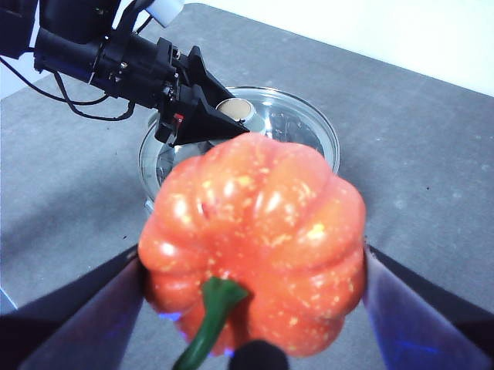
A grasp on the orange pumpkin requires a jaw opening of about 2.7 inches.
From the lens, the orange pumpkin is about 3.8 inches away.
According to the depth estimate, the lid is 18.4 inches from the camera.
